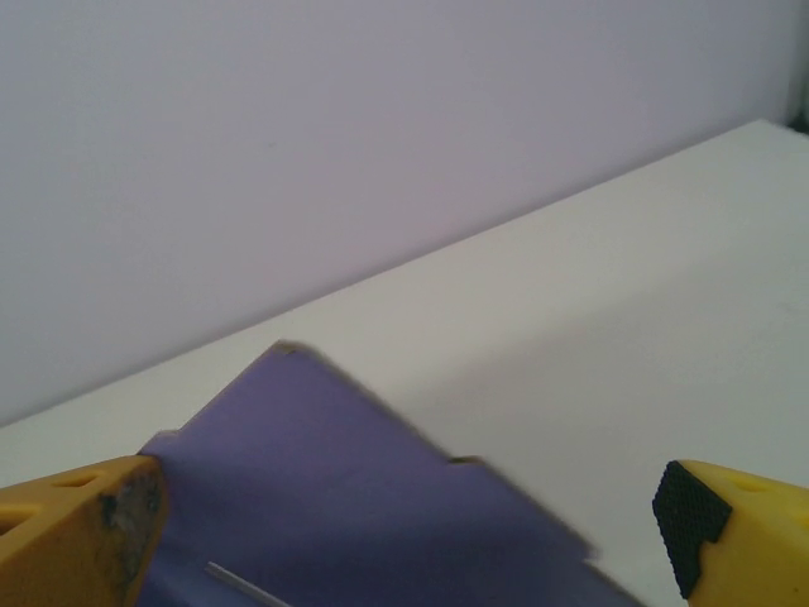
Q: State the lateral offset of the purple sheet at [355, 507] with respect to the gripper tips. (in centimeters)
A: Left: 1.1 centimeters
